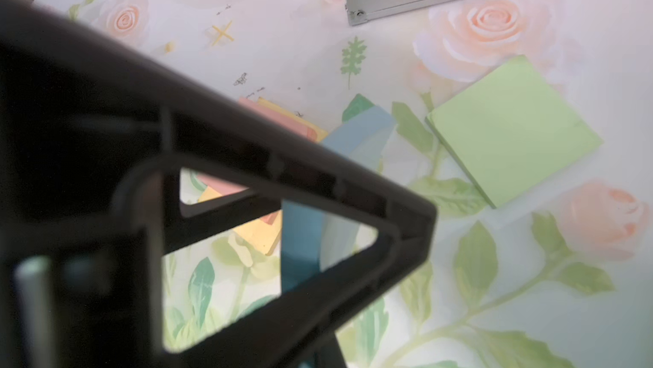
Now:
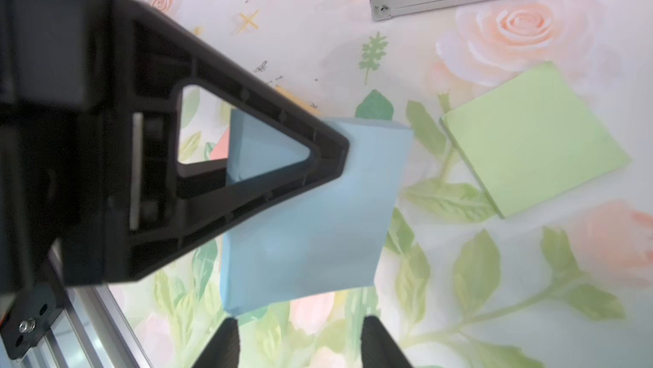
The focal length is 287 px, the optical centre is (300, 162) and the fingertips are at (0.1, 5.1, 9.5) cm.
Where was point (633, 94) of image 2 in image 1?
[598, 79]
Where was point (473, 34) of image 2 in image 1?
[447, 33]
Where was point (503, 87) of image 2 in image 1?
[481, 82]
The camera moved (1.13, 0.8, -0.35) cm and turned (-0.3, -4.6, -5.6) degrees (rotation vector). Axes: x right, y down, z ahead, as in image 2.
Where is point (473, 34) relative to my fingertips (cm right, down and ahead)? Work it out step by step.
Same point in image 1: (447, 33)
Lens distortion: small, but non-square pixels can throw off triangulation
Depth by eye ≈ 22.9 cm
Right of the camera ≈ 13.9 cm
Down from the camera ≈ -9.5 cm
From the fingertips = (right, down, depth) − fingertips = (13.9, -9.5, 22.9) − (0.1, 5.1, 9.5) = (13.8, -14.6, 13.4) cm
If I closed now, would that point be between the fingertips? no
